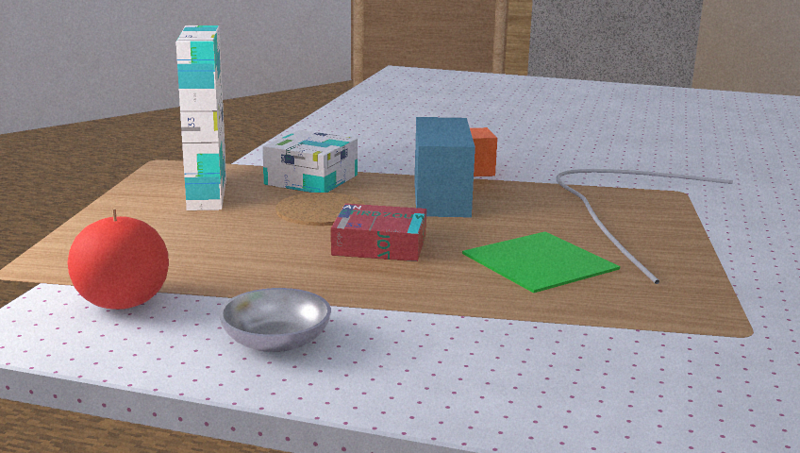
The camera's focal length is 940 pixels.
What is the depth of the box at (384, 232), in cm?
87.9
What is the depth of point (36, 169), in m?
3.58
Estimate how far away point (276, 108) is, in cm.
459.5
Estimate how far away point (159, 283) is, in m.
0.76
